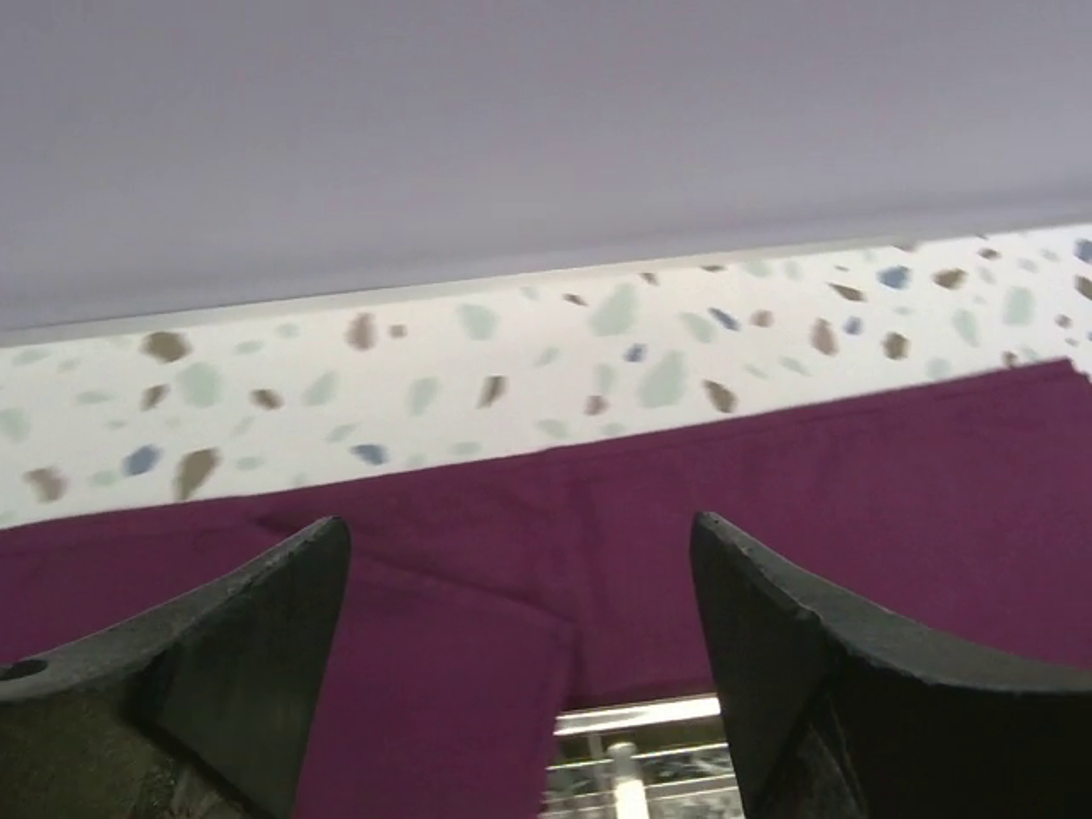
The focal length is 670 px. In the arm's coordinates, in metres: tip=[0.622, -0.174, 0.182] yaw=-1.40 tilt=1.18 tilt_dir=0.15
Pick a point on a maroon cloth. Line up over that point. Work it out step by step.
Maroon cloth: at (934, 499)
Where the gripper would land: (516, 586)
Gap right in the picture: about 0.203 m
Gap up in the picture: about 0.042 m
Picture right, in the arm's axes = (cos(yaw), sin(yaw)) = (cos(-1.40), sin(-1.40)) = (0.170, -0.985)
Picture up, in the arm's axes = (-sin(yaw), cos(yaw)) = (0.985, 0.170)
Move = gap right * picture right + gap up * picture up = 0.203 * (0.170, -0.985) + 0.042 * (0.985, 0.170) = (0.076, -0.193) m
New position = tip + move = (0.622, -0.174) + (0.076, -0.193) = (0.698, -0.367) m
Distance to move = sqrt(0.076^2 + (-0.193)^2) = 0.207 m
Lined up to begin with (within 0.02 m)? 0.207 >= 0.02, so no
